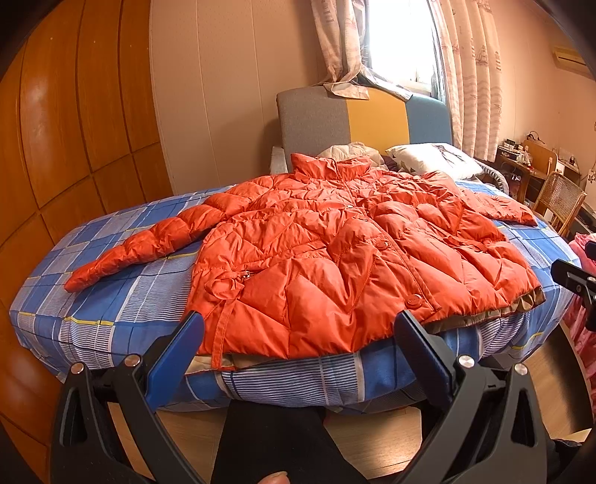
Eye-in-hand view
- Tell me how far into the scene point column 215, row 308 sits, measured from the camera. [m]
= 0.211
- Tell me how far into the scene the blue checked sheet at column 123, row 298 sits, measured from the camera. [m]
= 0.265
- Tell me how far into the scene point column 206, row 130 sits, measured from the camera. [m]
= 1.330
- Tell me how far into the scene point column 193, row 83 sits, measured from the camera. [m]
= 1.109
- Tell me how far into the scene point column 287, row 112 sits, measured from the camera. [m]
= 1.034
